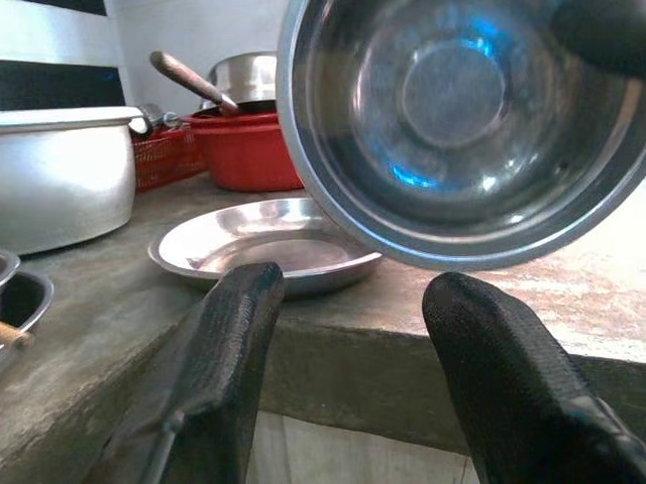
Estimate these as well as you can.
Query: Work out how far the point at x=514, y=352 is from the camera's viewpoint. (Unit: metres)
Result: Roughly 0.066 metres from the viewpoint.
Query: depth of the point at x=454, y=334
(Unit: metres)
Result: Close to 0.086 metres.
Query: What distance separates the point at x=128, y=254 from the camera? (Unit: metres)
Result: It's 0.369 metres away.
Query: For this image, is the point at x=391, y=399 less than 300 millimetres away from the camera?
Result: yes
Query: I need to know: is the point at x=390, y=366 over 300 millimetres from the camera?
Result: no
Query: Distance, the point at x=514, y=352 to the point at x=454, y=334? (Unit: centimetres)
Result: That's roughly 2.0 centimetres.
